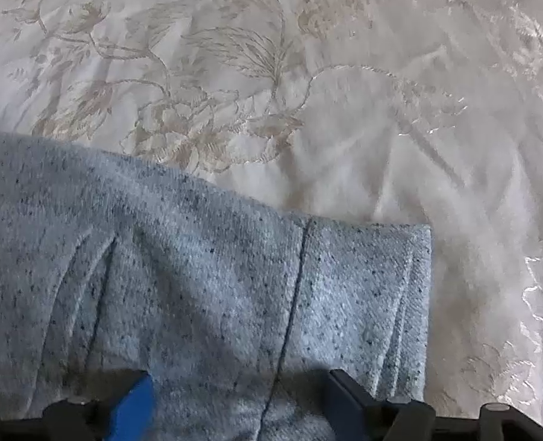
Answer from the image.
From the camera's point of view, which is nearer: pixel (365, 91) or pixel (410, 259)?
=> Pixel (410, 259).
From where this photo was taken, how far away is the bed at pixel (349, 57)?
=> 252 millimetres.
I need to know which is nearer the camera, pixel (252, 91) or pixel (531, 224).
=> Pixel (531, 224).
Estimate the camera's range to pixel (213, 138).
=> 230 millimetres.
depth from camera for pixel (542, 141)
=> 225 millimetres.
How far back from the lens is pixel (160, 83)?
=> 253 millimetres.
